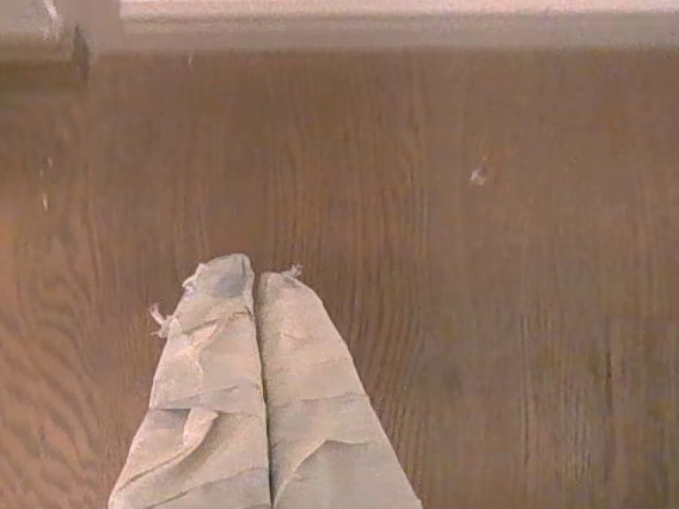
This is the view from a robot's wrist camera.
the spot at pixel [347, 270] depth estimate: 62.3 centimetres.
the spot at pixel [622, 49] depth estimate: 69.0 centimetres.
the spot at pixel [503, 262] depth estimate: 64.3 centimetres.
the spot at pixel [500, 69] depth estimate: 67.2 centimetres.
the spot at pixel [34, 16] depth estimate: 53.9 centimetres.
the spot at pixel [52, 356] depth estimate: 57.2 centimetres.
